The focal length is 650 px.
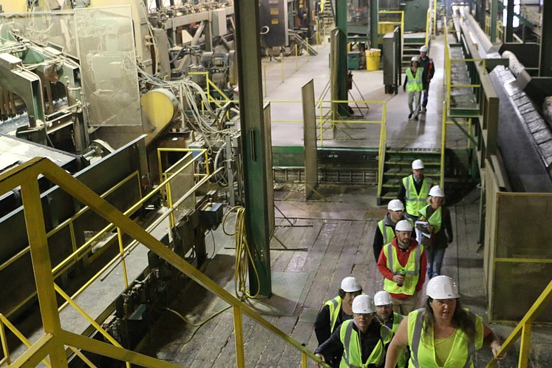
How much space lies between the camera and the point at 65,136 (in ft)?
37.6

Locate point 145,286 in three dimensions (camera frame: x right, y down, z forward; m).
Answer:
(-1.66, 1.31, 8.21)

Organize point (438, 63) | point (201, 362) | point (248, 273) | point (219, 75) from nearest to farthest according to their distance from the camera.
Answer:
point (201, 362) < point (248, 273) < point (219, 75) < point (438, 63)

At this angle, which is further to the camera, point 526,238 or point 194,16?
point 194,16

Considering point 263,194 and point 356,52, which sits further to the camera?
point 356,52

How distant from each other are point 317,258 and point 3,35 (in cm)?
663

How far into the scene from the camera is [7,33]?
36.8 ft

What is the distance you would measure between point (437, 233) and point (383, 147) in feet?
16.3

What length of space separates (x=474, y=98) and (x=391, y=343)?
1135cm

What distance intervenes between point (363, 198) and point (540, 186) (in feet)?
14.7

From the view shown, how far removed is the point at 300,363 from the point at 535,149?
215 inches

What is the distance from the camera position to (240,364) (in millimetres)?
3848

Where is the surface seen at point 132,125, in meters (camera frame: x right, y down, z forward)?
(-2.63, -1.08, 11.86)

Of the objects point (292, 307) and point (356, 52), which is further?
point (356, 52)

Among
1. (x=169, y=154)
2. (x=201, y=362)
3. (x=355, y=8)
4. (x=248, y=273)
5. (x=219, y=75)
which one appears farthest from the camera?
(x=355, y=8)

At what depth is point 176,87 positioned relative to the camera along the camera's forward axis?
13359 mm

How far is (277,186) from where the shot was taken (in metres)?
14.3

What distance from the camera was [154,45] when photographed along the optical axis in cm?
1551

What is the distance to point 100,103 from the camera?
1180 cm

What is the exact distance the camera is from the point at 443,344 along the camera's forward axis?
4191 millimetres

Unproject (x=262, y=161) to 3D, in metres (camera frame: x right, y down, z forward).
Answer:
(-0.18, -0.30, 8.66)

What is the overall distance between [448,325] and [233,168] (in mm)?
8501

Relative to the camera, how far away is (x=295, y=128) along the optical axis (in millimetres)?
15787
